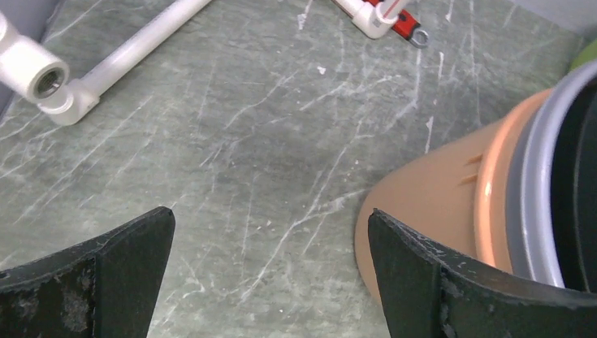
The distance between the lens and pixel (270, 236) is 419 millimeters.
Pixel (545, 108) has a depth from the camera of 215 millimeters.
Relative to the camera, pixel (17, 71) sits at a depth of 229 millimeters.
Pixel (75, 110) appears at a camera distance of 354 millimeters.
